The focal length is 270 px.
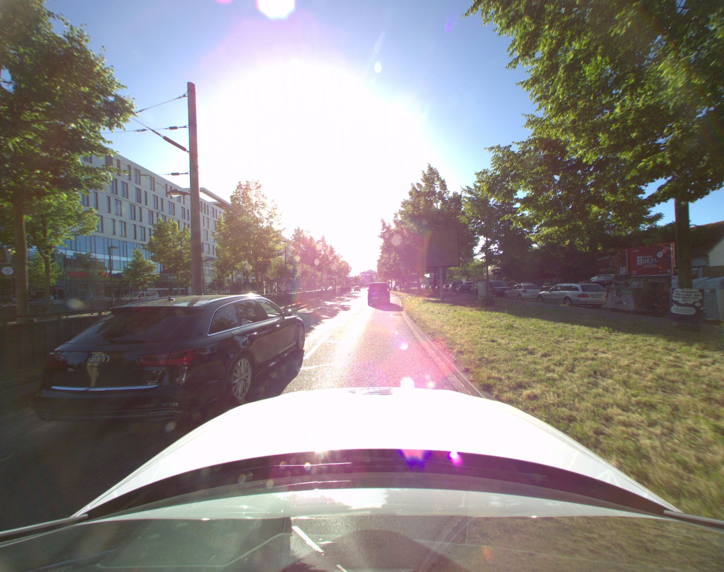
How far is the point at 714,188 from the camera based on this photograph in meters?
4.86

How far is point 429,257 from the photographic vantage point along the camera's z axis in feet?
62.6

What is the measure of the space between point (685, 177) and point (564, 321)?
17.3 feet

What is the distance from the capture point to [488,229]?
46.3 feet

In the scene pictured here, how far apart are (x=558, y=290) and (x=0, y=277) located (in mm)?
55889

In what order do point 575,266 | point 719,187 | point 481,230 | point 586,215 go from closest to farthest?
point 719,187, point 586,215, point 481,230, point 575,266

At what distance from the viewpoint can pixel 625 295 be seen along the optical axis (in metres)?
11.6

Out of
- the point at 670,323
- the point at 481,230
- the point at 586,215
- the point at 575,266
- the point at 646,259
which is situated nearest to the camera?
the point at 586,215

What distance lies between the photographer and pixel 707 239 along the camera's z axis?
2210 centimetres

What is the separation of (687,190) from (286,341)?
7.91 metres

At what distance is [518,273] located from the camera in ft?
152

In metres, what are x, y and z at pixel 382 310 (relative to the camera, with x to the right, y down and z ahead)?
(0.97, 1.63, 17.01)

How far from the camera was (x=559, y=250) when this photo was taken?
2907 centimetres

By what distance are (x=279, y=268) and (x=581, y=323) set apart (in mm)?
51212

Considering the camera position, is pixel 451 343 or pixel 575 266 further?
pixel 575 266

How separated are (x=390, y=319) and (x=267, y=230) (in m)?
7.84

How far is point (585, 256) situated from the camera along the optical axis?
101ft

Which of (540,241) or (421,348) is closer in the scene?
(421,348)

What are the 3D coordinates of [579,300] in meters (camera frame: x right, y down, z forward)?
(12.26, 0.92, 15.63)

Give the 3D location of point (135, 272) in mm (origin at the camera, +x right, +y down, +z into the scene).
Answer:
(-28190, -1422, 32996)

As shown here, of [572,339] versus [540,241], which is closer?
[572,339]

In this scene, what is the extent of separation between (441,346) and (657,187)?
4.85 meters

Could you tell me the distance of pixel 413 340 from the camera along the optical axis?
7768 mm
